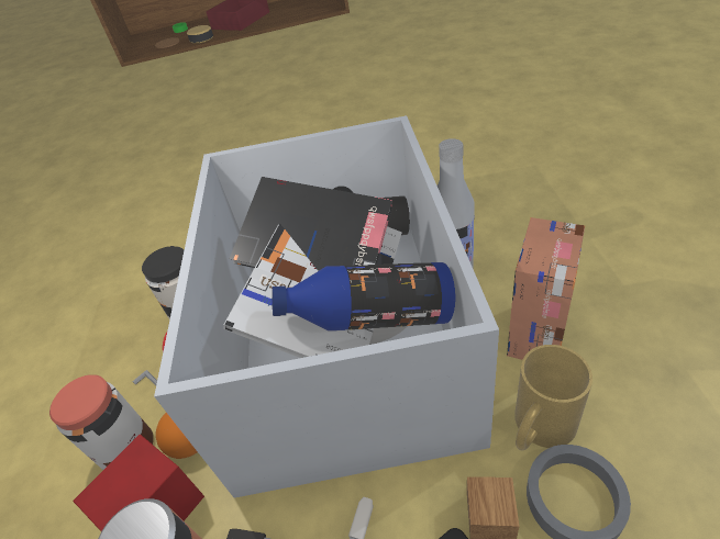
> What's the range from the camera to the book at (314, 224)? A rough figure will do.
60 centimetres
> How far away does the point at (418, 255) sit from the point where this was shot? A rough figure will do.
82 centimetres
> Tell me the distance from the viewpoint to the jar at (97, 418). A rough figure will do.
55 centimetres
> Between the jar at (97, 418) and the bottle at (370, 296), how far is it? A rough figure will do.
33 centimetres
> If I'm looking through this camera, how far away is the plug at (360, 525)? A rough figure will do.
54 centimetres
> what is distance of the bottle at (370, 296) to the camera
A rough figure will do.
49 centimetres
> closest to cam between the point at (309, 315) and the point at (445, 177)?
the point at (309, 315)
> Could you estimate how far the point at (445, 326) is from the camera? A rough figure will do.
67 centimetres
